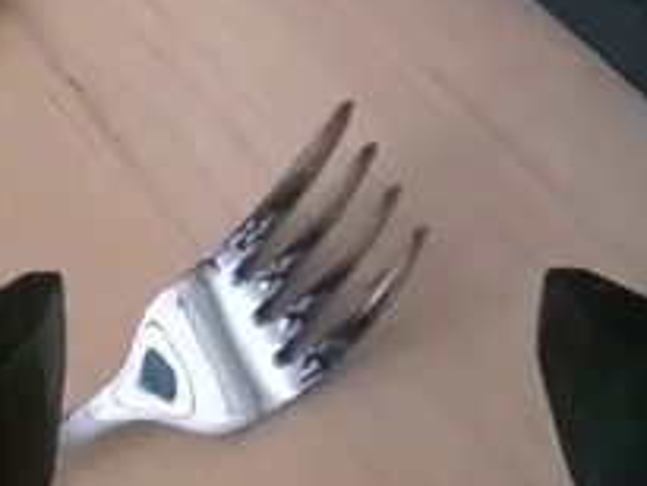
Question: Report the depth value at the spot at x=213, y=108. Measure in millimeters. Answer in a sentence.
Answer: Relative to the camera, the spot at x=213, y=108 sits at a depth of 161 mm.

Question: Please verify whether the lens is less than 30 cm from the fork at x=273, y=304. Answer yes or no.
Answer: yes

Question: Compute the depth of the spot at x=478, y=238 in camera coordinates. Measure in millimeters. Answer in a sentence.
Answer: The estimated depth of the spot at x=478, y=238 from the camera is 141 mm.

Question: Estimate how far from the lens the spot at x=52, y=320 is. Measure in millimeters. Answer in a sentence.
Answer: The camera is separated from the spot at x=52, y=320 by 96 mm.

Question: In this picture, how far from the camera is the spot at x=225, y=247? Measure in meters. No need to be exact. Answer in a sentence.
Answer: The camera is separated from the spot at x=225, y=247 by 0.16 m.

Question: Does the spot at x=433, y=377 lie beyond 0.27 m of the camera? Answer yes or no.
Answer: no

